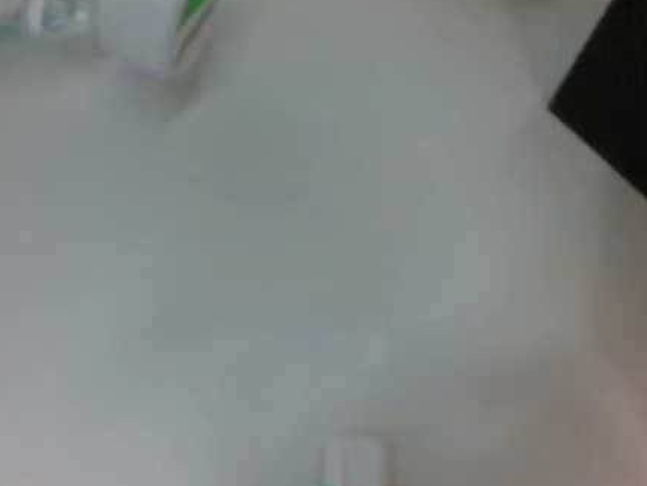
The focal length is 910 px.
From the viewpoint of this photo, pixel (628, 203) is 23.7 cm away.
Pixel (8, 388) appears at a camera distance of 22.6 cm.
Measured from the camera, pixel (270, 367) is 22.7 cm away.
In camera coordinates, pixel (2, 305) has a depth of 23.1 cm.
